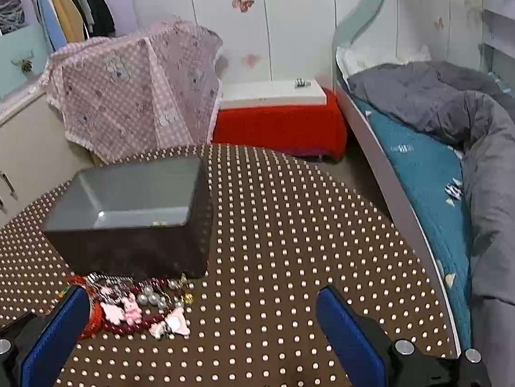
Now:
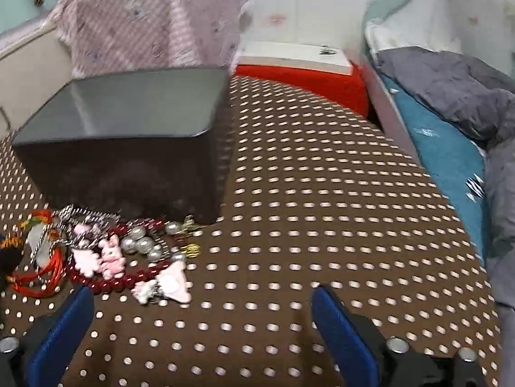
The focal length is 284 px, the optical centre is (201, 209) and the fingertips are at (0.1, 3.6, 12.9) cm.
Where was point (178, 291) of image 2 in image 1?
[181, 328]
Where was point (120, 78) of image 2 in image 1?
[118, 168]
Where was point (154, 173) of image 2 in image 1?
[153, 243]
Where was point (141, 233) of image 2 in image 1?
[151, 290]
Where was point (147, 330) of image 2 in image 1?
[163, 356]
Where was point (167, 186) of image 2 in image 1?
[164, 253]
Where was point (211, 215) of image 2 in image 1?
[200, 271]
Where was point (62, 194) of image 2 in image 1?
[85, 263]
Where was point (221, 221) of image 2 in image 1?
[208, 275]
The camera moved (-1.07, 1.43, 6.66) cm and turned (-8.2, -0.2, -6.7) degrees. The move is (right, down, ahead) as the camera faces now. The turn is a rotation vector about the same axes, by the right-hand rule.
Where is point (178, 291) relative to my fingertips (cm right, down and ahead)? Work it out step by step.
Same point in image 1: (181, 328)
Lens distortion: too large to triangulate
Depth by eye ~ 14.8 cm
Right of the camera = (x - centre x) * depth / focal length = (178 - 201) * 14.8 / 284 = -1.2 cm
Down from the camera = (y - centre y) * depth / focal length = (291 - 209) * 14.8 / 284 = 4.3 cm
Offset = (right, down, depth) - fingertips = (-1.2, 4.3, 14.8) - (0.1, 3.6, 12.9) = (-1.3, 0.7, 1.9) cm
Between the fingers? no
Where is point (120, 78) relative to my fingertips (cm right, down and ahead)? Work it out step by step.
Same point in image 1: (118, 168)
Lens distortion: too large to triangulate
Depth by eye ~ 20.0 cm
Right of the camera ~ -6.3 cm
Down from the camera ~ -10.2 cm
Offset = (right, down, depth) - fingertips = (-6.3, -10.2, 20.0) - (0.1, 3.6, 12.9) = (-6.4, -13.8, 7.1) cm
Between the fingers? no
